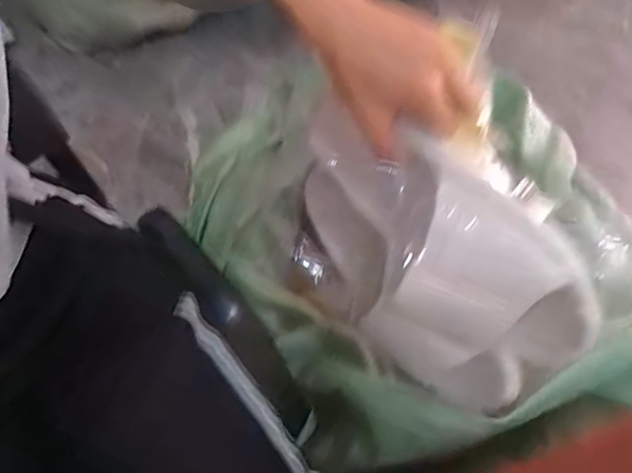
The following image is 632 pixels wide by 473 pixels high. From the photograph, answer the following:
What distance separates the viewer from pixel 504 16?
167.7cm

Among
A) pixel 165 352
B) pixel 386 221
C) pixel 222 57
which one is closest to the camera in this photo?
pixel 386 221

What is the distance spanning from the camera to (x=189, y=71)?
134.7 centimetres

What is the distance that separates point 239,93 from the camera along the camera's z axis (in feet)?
4.268

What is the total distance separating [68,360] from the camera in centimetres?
44.7

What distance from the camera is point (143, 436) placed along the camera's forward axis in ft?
1.492

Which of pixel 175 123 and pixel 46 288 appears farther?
pixel 175 123

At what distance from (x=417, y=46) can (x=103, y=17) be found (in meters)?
1.243

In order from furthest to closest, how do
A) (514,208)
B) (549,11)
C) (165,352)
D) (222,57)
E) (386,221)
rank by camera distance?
(549,11) > (222,57) > (165,352) > (386,221) > (514,208)

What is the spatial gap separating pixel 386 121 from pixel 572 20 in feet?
4.866

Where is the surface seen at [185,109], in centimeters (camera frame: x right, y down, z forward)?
(-33.5, -32.7, 133.9)

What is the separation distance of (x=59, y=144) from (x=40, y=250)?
184 millimetres

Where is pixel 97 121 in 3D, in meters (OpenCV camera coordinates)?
(-0.574, -0.302, 1.365)

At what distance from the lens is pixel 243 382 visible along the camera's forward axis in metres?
0.481

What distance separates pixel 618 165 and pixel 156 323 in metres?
1.361

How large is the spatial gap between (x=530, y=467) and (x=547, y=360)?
8.31 inches

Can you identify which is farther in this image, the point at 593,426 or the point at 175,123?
the point at 175,123

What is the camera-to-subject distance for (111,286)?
473 millimetres

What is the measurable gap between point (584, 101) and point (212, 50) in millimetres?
1024

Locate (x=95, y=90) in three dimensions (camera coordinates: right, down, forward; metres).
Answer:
(-0.591, -0.390, 1.393)

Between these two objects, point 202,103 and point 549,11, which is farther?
point 549,11

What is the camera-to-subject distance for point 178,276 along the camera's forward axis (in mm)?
537

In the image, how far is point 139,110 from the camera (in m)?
1.368
